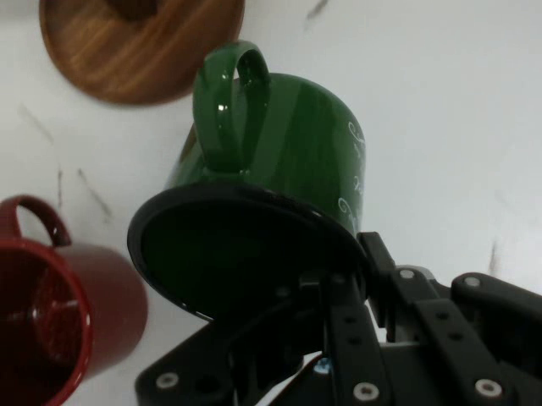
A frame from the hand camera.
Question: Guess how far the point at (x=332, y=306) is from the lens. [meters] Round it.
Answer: 0.13

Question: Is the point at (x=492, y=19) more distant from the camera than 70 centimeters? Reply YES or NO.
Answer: NO

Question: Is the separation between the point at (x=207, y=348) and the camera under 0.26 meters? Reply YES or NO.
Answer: YES

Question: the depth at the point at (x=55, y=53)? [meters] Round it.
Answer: 0.36

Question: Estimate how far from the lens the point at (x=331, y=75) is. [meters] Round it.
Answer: 0.34

